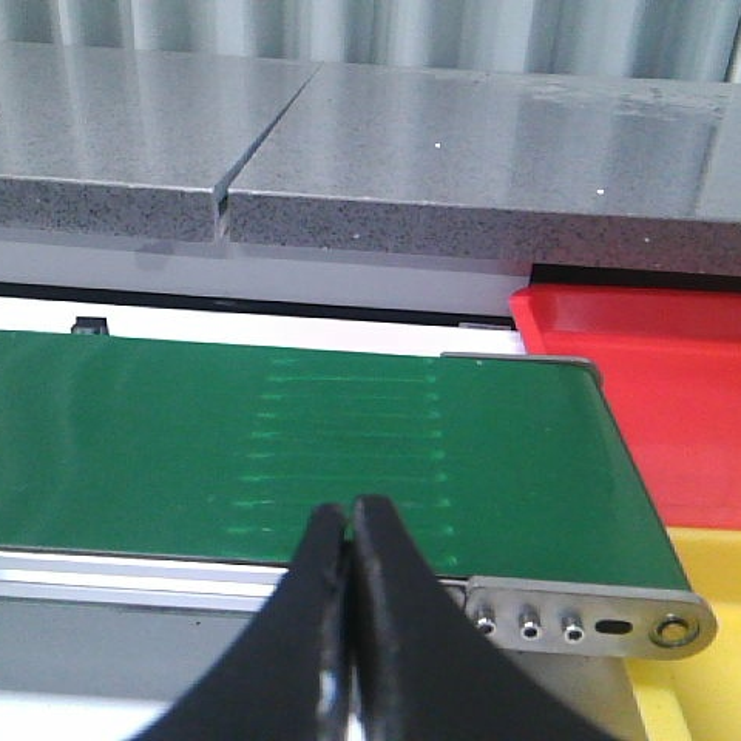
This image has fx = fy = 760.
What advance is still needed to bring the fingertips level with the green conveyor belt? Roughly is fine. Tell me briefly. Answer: It's 18 centimeters.
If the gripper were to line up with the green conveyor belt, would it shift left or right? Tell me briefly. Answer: Left, no doubt.
